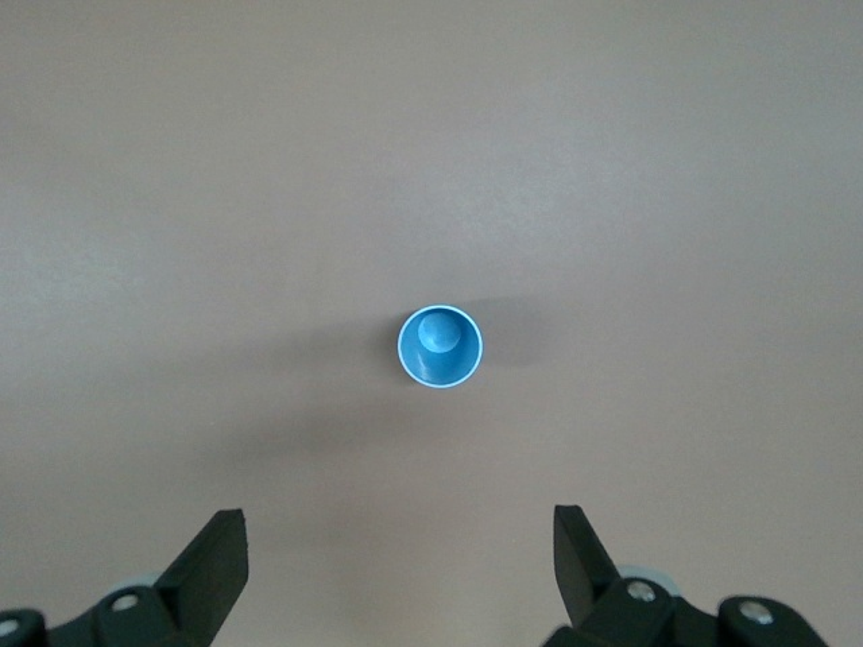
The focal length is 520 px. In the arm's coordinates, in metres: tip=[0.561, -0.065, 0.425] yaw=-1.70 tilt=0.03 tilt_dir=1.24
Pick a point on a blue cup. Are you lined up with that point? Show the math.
Blue cup: pixel (438, 337)
Spot straight below the gripper: (434, 337)
Offset right in the picture ≈ 0.005 m
Offset up in the picture ≈ 0.000 m
Picture right, in the arm's axes = (cos(yaw), sin(yaw)) = (cos(-1.70), sin(-1.70)) = (-0.129, -0.992)
Picture up, in the arm's axes = (-sin(yaw), cos(yaw)) = (0.992, -0.129)
Move = offset right × picture right + offset up × picture up = 0.005 × (-0.129, -0.992) + 0.000 × (0.992, -0.129) = (-0.001, -0.005) m
Goal = tip + move = (0.561, -0.065) + (-0.001, -0.005) = (0.560, -0.070) m
Distance to move = √((-0.001)² + (-0.005)²) = 0.005 m
Lined up (within 0.02 m)? 0.005 < 0.02, so yes
